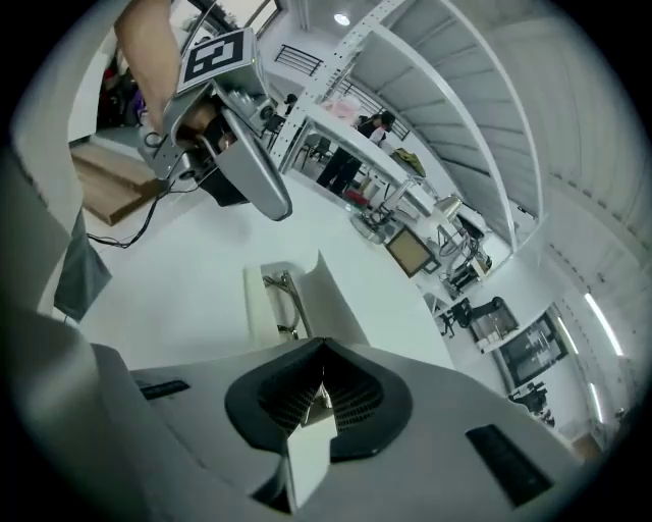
In this image, the depth of pixel [211, 185] is roughly 14.7 cm.
In this image, the depth of pixel [428, 276] is roughly 126.0 cm.
In this image, the depth of the case at [267, 304] is roughly 14.0 cm.
In this image, the depth of pixel [388, 225] is roughly 104.5 cm.
In this image, the depth of pixel [264, 273] is roughly 18.5 cm.
